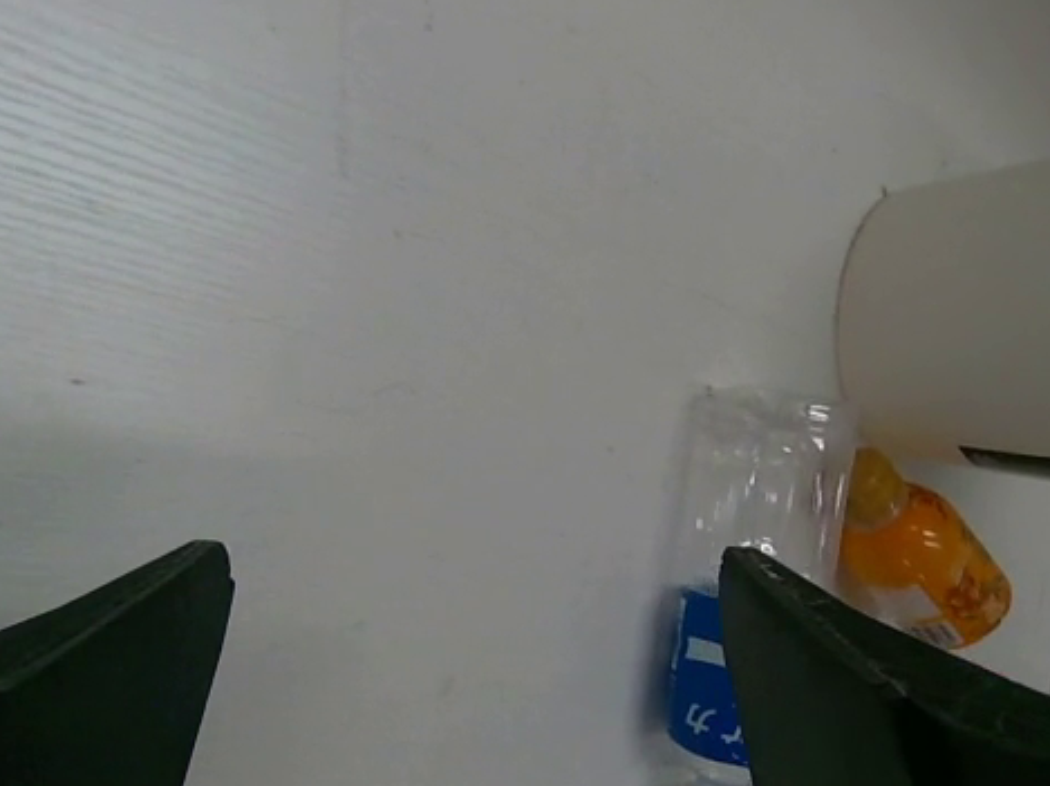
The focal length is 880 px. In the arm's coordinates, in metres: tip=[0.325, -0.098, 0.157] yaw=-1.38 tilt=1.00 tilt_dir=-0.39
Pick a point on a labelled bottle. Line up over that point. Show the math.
Labelled bottle: at (912, 556)
Where the gripper would land: (163, 483)
Gap right in the image ~ 0.368 m
Gap up in the image ~ -0.064 m
Image right, in the arm's axes = (cos(yaw), sin(yaw)) = (cos(-1.38), sin(-1.38)) = (0.190, -0.982)
Image up, in the arm's axes = (-sin(yaw), cos(yaw)) = (0.982, 0.190)
Move = gap right * image right + gap up * image up = 0.368 * (0.190, -0.982) + (-0.064) * (0.982, 0.190) = (0.007, -0.374) m
Goal = tip + move = (0.325, -0.098) + (0.007, -0.374) = (0.332, -0.472) m
Distance to move = sqrt(0.007**2 + (-0.374)**2) = 0.374 m
Lined up already (within 0.02 m)? 0.374 >= 0.02, so no
